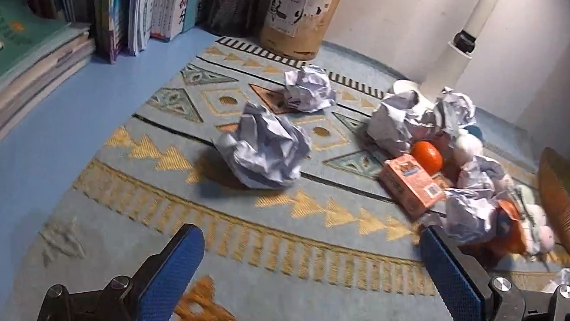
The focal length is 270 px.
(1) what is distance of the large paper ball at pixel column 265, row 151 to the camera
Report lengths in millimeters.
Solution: About 176 mm.
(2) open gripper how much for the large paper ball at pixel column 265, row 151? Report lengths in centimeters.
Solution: About 5.6 cm.
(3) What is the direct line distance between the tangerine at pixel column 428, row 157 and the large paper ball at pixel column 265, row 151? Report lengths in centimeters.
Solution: About 17.0 cm.
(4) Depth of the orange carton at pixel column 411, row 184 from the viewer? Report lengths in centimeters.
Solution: About 22.7 cm.
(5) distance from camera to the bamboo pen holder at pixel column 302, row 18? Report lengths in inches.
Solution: About 13.1 in.
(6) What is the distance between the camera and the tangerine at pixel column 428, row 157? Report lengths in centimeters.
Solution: About 25.5 cm.
